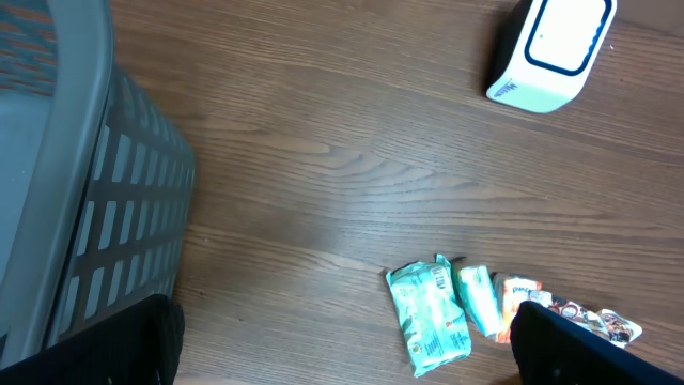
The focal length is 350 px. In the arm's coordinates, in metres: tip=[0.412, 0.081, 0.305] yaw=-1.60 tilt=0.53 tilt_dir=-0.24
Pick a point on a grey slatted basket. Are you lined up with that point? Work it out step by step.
Grey slatted basket: at (102, 203)
Spot straight below the gripper: (311, 237)
Offset right in the image ≈ -0.110 m
Offset up in the image ≈ 0.033 m
Image right, in the arm's axes = (cos(yaw), sin(yaw)) = (cos(-1.60), sin(-1.60)) = (-0.029, -1.000)
Image up, in the arm's axes = (-sin(yaw), cos(yaw)) = (1.000, -0.029)
Move = offset right × image right + offset up × image up = -0.110 × (-0.029, -1.000) + 0.033 × (1.000, -0.029) = (0.036, 0.109) m
Goal = tip + move = (0.412, 0.081) + (0.036, 0.109) = (0.448, 0.190) m
Length of the move = √(0.036² + 0.109²) = 0.115 m
Lined up (within 0.02 m)? 0.115 ≥ 0.02, so no
